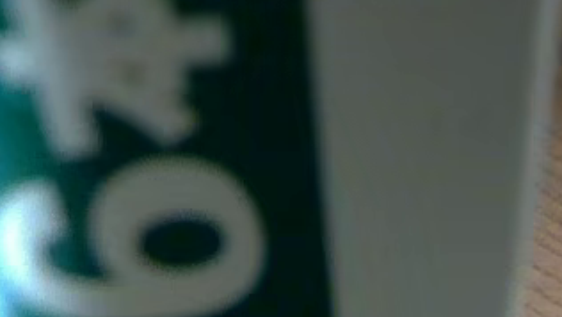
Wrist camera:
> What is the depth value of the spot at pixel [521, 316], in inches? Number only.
4.6
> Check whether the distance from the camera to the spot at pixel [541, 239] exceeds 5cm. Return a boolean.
True
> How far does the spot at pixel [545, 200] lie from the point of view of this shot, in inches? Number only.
4.0
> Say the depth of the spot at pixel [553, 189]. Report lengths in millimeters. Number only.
99
